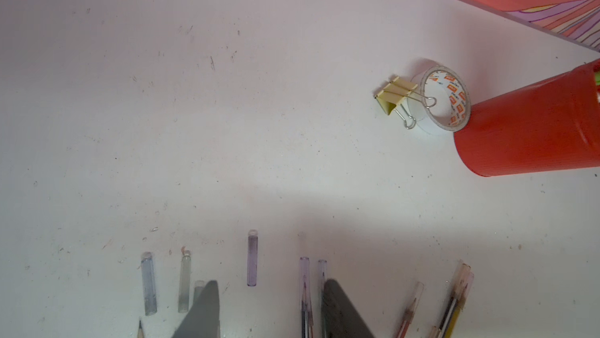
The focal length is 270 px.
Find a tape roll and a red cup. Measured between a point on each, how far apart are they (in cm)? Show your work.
Tape roll: at (441, 86), depth ≈ 41.9 cm
Red cup: at (545, 127), depth ≈ 30.4 cm
Difference in the image plane ≈ 8.1 cm
Depth difference = 41.9 - 30.4 = 11.5 cm
Distance = √(difference in the image plane² + depth difference²) = √(8.1² + 11.5²) = 14.1 cm
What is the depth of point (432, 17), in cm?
44.3
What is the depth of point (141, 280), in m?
0.259
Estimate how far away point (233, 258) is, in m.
0.287
